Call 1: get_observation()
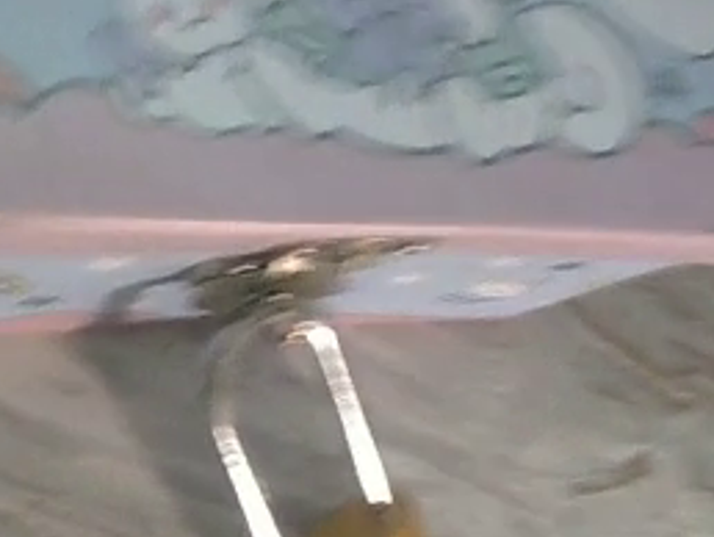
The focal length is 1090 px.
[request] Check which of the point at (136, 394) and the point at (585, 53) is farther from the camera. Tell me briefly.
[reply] Probably the point at (136, 394).
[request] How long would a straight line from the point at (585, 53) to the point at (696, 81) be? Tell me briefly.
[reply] Close to 2.1 cm.
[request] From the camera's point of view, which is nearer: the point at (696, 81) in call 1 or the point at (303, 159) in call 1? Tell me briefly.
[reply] The point at (303, 159) in call 1, it seems.
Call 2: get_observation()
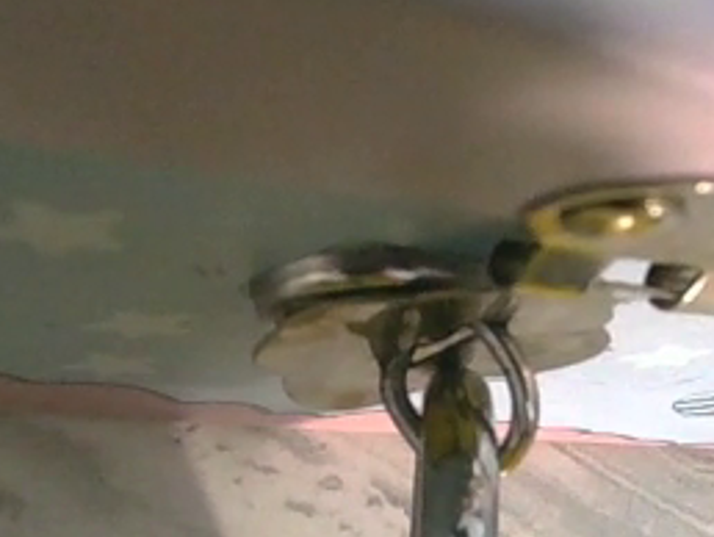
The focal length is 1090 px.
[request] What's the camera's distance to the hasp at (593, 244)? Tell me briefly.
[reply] 4.9 cm or so.
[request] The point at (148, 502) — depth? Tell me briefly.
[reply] The point at (148, 502) sits about 9.5 cm away.
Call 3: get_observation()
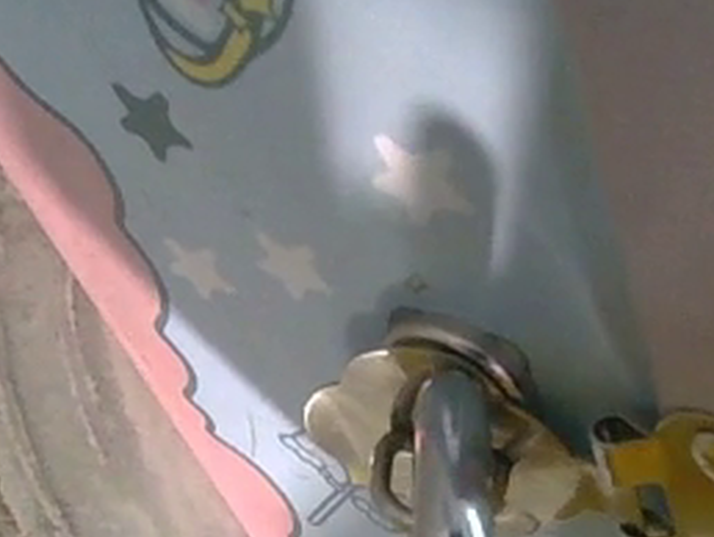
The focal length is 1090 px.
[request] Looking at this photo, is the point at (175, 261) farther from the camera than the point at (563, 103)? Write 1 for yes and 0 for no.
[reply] 1
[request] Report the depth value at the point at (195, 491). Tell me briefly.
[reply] Depth: 11.9 cm.
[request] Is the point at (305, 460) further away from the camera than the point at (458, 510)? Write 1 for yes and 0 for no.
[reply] 1
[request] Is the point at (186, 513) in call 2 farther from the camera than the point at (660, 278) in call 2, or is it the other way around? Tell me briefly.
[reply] The point at (186, 513) in call 2 sits farther back.
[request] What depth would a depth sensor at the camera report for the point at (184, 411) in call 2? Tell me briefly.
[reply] Estimated at 9.6 cm.
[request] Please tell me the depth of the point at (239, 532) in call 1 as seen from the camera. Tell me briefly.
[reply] 18.3 cm from the camera.
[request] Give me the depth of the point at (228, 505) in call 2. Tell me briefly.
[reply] About 9.9 cm from the camera.
